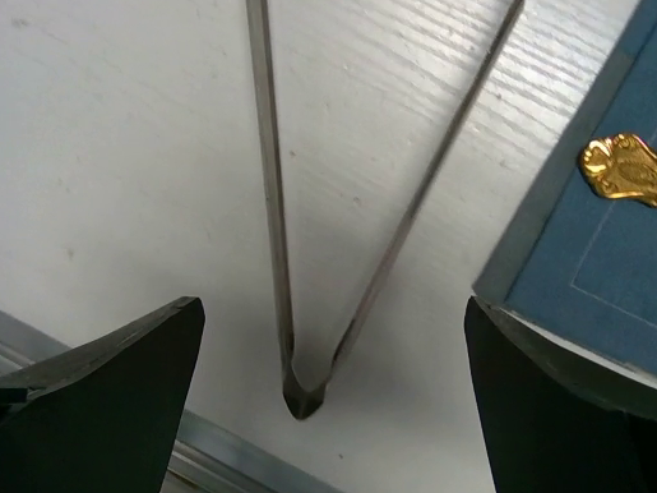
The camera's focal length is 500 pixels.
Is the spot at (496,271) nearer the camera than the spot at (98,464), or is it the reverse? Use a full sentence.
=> Measured from the camera, the closer of the spot at (496,271) and the spot at (98,464) is the spot at (98,464).
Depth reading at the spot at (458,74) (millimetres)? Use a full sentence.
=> The spot at (458,74) sits 200 mm from the camera.
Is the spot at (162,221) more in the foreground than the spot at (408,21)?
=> no
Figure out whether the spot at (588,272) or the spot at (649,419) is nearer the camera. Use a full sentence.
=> Of the spot at (649,419) and the spot at (588,272), the lower depth value goes to the spot at (649,419).
